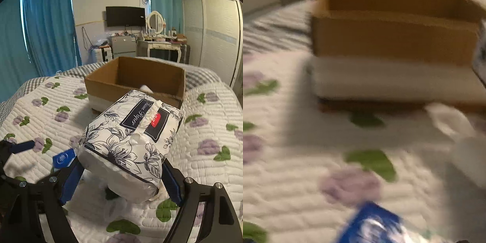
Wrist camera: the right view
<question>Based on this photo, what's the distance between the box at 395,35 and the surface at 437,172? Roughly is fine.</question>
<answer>121 millimetres</answer>
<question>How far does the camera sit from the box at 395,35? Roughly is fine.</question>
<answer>202 millimetres</answer>
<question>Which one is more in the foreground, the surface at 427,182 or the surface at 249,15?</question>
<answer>the surface at 427,182</answer>
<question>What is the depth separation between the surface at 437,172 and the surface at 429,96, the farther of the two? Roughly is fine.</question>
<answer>56 millimetres</answer>
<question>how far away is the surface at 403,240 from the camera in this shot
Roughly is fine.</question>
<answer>125 millimetres</answer>
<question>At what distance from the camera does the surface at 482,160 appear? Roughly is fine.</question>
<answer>173 millimetres</answer>
